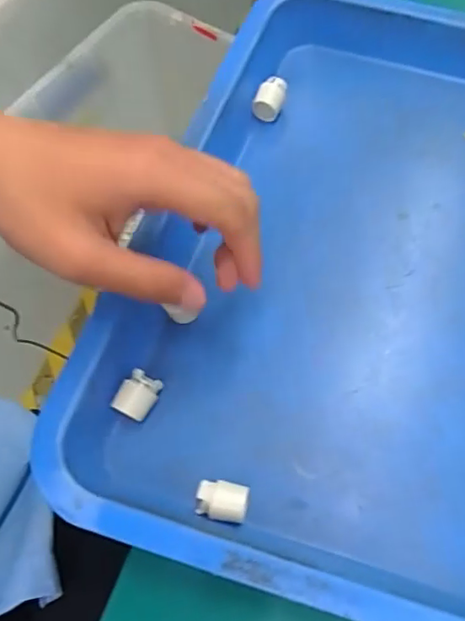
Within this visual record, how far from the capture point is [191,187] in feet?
0.80

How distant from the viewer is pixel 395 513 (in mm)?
272

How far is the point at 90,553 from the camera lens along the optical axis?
0.39m

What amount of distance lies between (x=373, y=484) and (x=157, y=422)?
13.5 cm

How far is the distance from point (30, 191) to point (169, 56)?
968 millimetres

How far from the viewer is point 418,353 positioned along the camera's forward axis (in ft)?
1.02

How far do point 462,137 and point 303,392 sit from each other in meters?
0.24

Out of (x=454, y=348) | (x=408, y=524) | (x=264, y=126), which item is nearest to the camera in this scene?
(x=408, y=524)

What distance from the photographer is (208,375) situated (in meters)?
0.33

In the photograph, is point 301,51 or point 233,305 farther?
point 301,51

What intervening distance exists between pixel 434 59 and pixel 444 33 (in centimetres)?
1.9

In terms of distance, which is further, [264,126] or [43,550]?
[264,126]

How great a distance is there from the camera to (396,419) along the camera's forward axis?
0.30 metres

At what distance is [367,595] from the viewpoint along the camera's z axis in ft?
0.74

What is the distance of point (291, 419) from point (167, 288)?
0.363 ft

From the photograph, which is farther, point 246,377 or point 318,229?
point 318,229

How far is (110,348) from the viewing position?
0.32 metres

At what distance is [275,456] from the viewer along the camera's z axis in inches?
11.69

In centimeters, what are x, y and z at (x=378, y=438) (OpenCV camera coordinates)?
(8.8, 7.7, 29.3)

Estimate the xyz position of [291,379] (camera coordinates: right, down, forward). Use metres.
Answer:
(0.038, 0.044, 0.318)

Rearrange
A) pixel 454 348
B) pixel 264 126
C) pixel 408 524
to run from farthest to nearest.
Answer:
pixel 264 126 > pixel 454 348 > pixel 408 524

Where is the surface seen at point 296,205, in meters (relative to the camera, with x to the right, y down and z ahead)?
(0.050, -0.075, 0.388)

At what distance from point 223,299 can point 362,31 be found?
0.26 m
